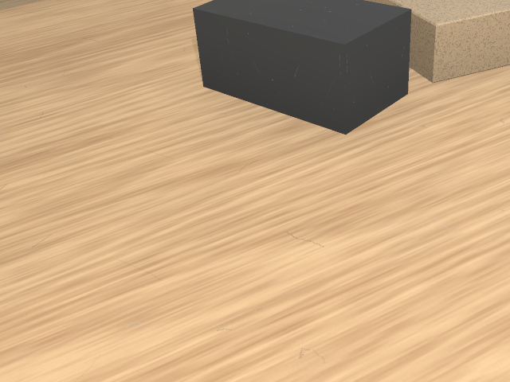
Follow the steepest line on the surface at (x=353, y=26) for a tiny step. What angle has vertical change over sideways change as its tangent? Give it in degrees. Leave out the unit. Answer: 0
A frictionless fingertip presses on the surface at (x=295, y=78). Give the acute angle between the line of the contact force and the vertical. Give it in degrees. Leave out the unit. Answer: 90
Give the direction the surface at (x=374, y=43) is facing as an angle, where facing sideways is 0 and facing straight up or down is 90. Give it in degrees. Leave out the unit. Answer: 0
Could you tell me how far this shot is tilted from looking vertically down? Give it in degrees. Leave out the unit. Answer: 57
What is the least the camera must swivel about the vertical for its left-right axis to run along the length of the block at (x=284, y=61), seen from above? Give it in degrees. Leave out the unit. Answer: 43
